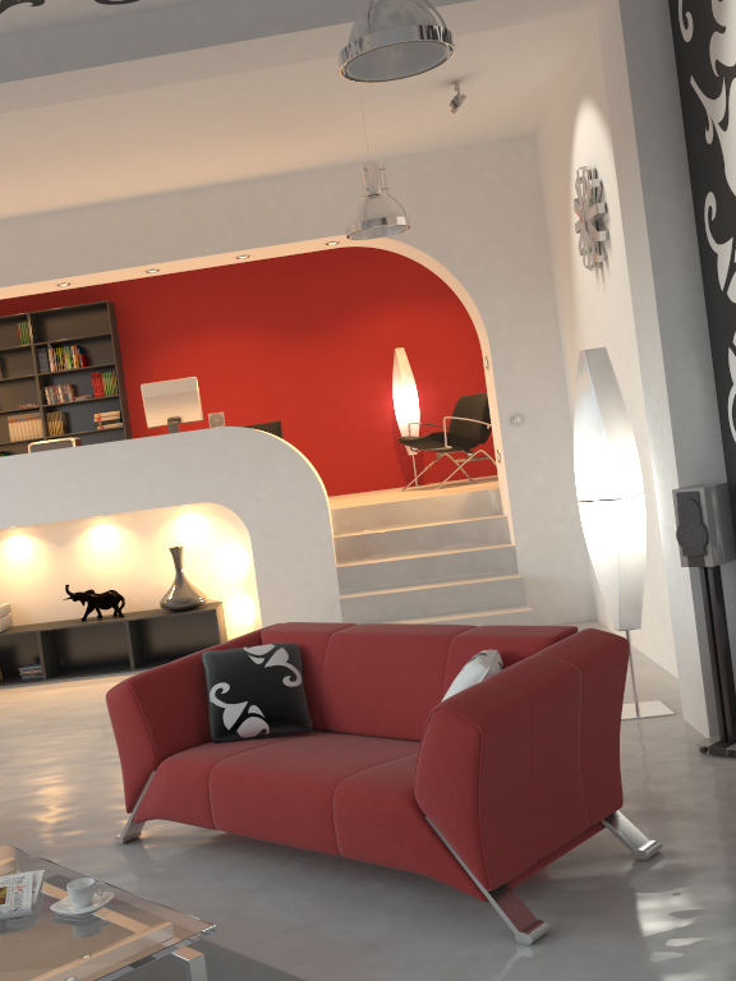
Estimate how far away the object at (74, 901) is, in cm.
315.0
